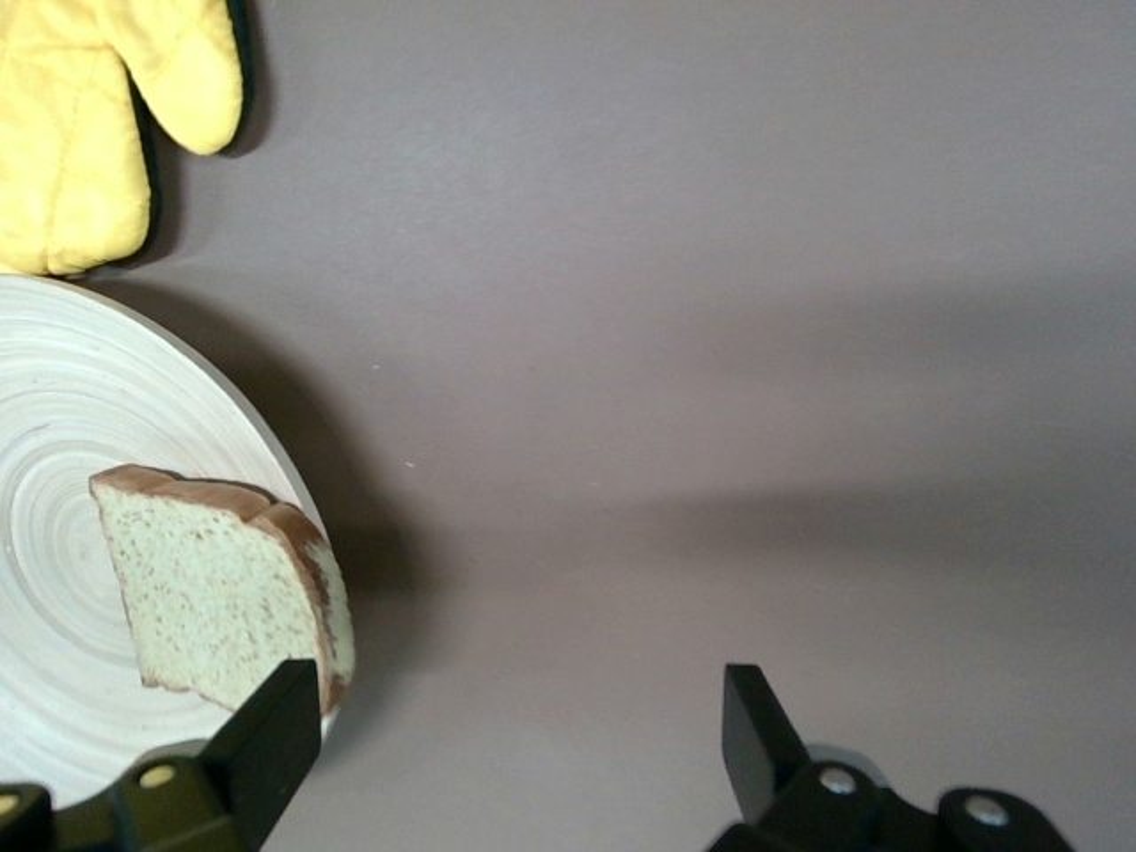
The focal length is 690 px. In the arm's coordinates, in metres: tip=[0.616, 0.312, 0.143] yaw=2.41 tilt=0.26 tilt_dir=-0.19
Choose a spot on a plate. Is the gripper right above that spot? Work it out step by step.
Plate: at (73, 515)
Where the gripper would land: (618, 484)
Error right in the image ≈ -0.286 m
Error up in the image ≈ -0.033 m
Image right, in the arm's axes = (cos(yaw), sin(yaw)) = (cos(2.41), sin(2.41)) = (-0.744, 0.668)
Image up, in the arm's axes = (-sin(yaw), cos(yaw)) = (-0.668, -0.744)
Move = error right × image right + error up × image up = -0.286 × (-0.744, 0.668) + (-0.033) × (-0.668, -0.744) = (0.235, -0.166) m
Target = tip + move = (0.616, 0.312) + (0.235, -0.166) = (0.851, 0.146) m
Distance to move = √(0.235² + (-0.166)²) = 0.288 m
Lined up (within 0.02 m)? 0.288 ≥ 0.02, so no
